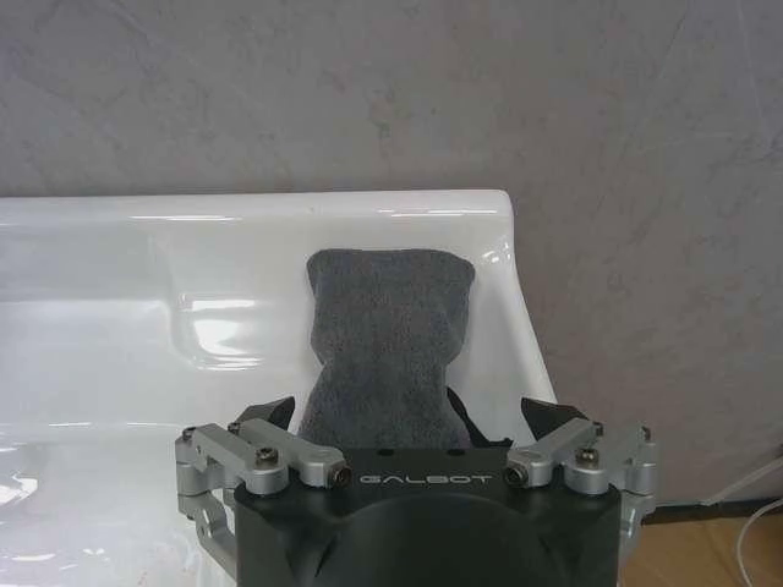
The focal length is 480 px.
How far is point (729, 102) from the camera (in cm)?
27.2
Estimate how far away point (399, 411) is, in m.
0.236
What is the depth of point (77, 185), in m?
0.279
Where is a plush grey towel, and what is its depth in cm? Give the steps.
Position in the image: (389, 323)
Edges: (312, 346), (460, 350)
Size in the image = sqrt((460 - 312)^2 + (350 - 346)^2) = 148 px
Physical size ≈ 8.0 cm
Depth = focal length * physical size / size in the image = 480 * 8.0 / 148 = 25.9 cm
